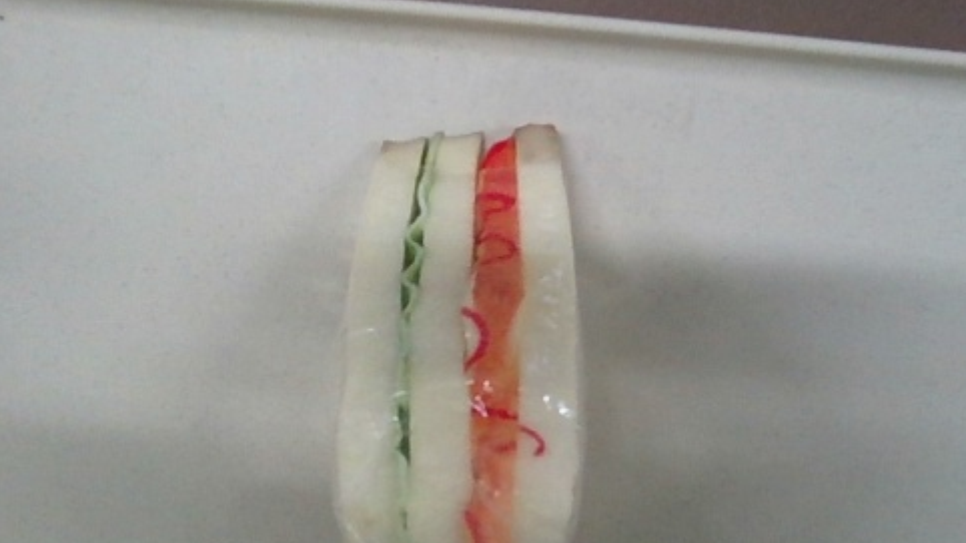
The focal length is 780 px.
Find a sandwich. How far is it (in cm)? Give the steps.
Pixel: (461, 433)
Edge pixels: (337, 458), (582, 458)
Apparent size = 582 − 337 = 245 px
True size ≈ 4.6 cm
Depth = focal length × true size / apparent size = 780 × 4.6 / 245 = 14.6 cm
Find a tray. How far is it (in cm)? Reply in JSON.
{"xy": [111, 233], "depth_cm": 21.1}
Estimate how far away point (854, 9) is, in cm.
19.4
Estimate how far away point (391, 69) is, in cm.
19.9
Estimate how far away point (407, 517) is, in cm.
14.1
